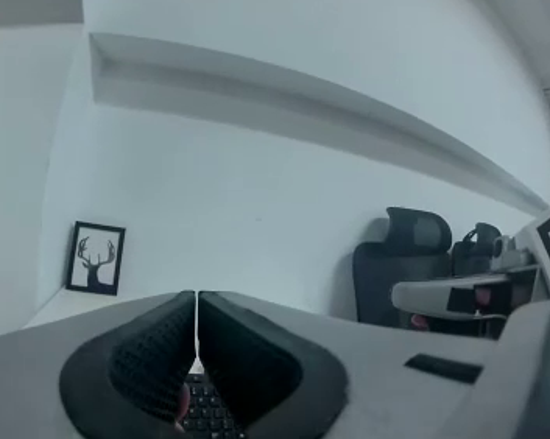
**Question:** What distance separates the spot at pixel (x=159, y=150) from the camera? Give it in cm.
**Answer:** 61.2 centimeters

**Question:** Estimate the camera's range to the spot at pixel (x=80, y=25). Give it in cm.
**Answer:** 31.1 centimeters

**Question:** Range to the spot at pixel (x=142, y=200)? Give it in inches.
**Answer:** 24.1 inches

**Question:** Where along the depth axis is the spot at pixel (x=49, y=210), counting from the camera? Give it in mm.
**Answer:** 377 millimeters

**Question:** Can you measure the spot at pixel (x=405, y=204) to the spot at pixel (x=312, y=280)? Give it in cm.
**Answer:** 56.2 centimeters

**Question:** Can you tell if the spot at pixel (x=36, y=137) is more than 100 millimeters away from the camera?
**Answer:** yep

